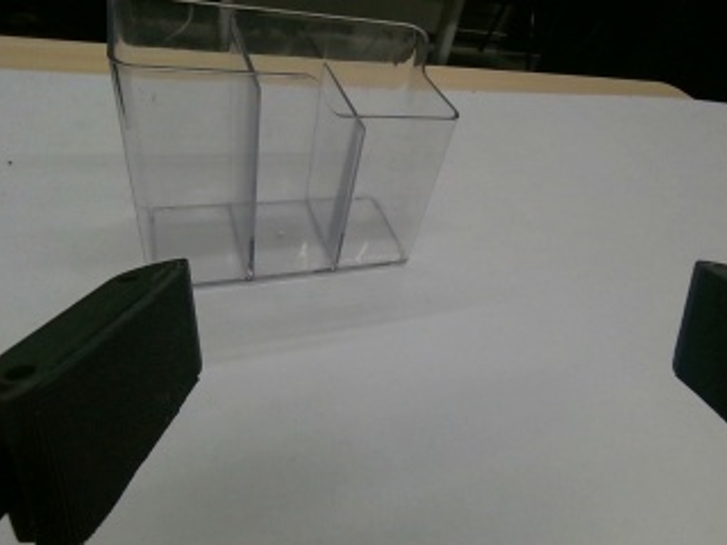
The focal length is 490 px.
From the viewpoint of this photo, pixel <450, 62> is 2.19 metres away.
Between pixel <566, 278> and pixel <450, 62>, the distance is 2.15 metres.
By my estimate, pixel <287, 334> is 0.22 metres from the camera.
